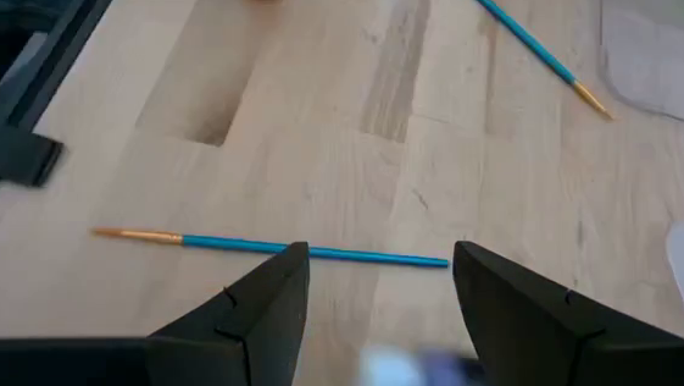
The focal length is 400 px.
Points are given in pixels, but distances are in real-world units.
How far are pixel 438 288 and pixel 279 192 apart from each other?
9.4 cm

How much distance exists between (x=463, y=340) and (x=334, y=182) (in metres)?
0.101

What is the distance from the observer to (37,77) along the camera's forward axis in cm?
20.9

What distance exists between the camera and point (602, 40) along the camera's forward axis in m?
0.275

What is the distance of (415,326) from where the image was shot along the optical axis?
19.0cm

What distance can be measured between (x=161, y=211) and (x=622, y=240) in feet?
0.816

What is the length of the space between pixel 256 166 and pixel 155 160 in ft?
0.168

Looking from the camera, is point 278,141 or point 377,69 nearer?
point 278,141

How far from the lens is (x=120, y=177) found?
0.645 feet

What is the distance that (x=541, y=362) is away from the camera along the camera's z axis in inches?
2.65

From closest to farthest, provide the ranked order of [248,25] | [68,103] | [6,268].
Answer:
[6,268] → [68,103] → [248,25]

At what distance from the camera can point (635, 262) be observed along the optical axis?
0.714 feet

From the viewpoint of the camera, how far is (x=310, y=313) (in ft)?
0.611

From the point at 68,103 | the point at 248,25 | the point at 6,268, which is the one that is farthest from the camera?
the point at 248,25

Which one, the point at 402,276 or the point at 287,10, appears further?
the point at 287,10

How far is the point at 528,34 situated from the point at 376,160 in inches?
5.80

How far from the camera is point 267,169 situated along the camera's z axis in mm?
208

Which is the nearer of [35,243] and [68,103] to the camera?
[35,243]

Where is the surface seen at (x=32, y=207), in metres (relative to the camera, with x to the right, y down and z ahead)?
(-0.147, 0.007, 0.186)

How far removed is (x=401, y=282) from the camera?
0.197 m

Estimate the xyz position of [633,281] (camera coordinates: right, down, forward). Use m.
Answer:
(0.158, 0.048, 0.213)

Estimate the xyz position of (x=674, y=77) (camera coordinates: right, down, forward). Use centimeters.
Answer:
(23.1, -8.0, 27.1)

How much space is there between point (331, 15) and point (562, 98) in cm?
15.7
